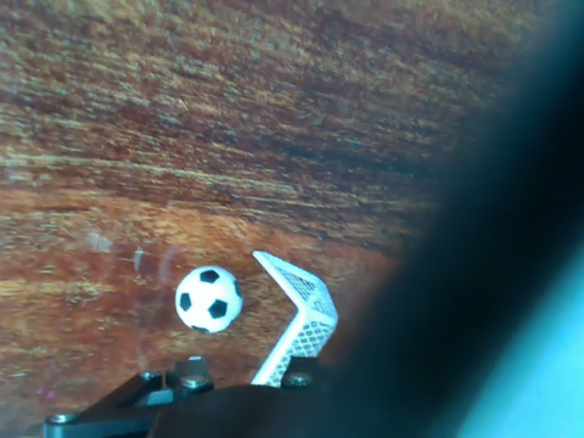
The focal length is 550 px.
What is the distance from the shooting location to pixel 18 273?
0.259 meters

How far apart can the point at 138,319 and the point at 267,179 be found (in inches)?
4.17

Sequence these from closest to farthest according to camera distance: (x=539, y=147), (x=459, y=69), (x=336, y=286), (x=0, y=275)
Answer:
(x=0, y=275) → (x=459, y=69) → (x=336, y=286) → (x=539, y=147)

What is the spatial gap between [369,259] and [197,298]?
133mm

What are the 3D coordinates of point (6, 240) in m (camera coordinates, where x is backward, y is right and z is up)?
(-0.250, -0.133, -0.010)

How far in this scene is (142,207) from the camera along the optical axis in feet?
0.906

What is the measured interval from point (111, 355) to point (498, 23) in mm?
297

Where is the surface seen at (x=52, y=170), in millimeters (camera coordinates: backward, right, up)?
(-247, -110, 22)

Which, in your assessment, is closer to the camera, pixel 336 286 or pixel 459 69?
pixel 459 69

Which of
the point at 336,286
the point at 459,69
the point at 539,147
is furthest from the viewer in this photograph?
the point at 539,147

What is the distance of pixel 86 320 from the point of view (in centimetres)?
28.8

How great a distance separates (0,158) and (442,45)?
243 millimetres

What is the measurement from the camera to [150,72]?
251 mm

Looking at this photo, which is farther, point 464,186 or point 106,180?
point 464,186

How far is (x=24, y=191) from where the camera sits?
0.805ft

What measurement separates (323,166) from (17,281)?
6.81 inches

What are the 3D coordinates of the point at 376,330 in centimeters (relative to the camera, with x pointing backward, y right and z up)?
(-40.1, 6.1, -8.0)

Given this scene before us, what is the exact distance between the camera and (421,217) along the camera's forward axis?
0.374 metres

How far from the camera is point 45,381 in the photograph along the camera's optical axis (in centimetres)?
29.1

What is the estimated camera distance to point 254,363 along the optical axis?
358mm

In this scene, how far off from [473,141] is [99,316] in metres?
0.256

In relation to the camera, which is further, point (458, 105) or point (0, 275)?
point (458, 105)

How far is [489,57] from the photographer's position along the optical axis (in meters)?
0.344
